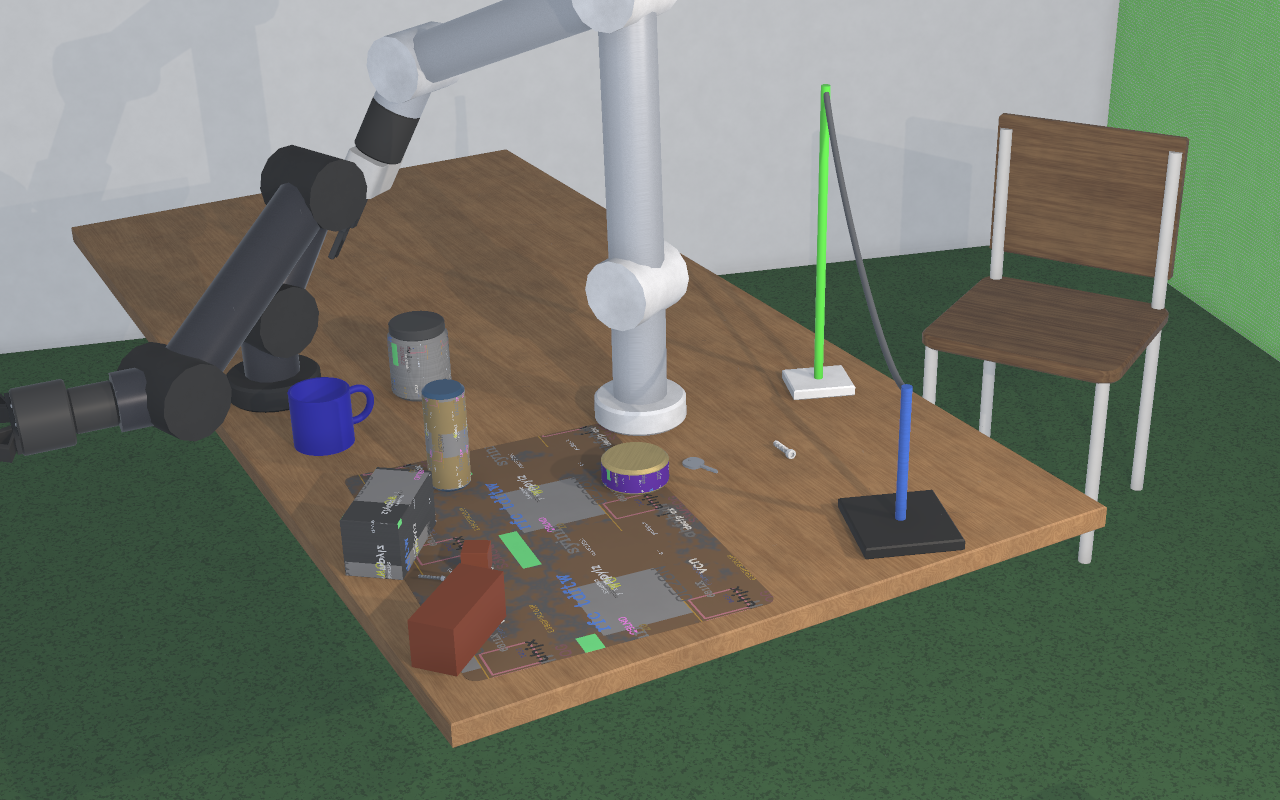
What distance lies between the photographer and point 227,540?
389.0cm

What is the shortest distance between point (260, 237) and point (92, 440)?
2.32 metres

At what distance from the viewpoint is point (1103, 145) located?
12.283 ft

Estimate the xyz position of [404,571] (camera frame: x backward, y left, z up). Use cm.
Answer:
(-194.5, 26.8, -19.5)

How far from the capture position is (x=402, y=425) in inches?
90.68

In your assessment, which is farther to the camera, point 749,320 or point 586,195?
point 586,195

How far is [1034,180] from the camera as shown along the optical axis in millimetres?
3859

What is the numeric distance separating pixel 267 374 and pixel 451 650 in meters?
0.73

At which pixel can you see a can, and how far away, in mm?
(446,434), 2092 mm

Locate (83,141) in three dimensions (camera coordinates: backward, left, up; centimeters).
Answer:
(-468.8, 152.7, 71.0)

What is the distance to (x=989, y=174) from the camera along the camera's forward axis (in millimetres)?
5389

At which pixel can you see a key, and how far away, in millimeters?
(697, 464), 2175 millimeters

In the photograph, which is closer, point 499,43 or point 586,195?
point 499,43

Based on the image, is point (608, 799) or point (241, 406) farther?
point (608, 799)

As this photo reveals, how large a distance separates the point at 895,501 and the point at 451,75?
2.802 feet

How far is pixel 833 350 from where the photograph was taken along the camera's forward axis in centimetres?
249.6

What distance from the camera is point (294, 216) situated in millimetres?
2278

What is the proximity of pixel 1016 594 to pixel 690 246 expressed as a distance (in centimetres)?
196.9

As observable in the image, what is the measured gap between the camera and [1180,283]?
5096 millimetres
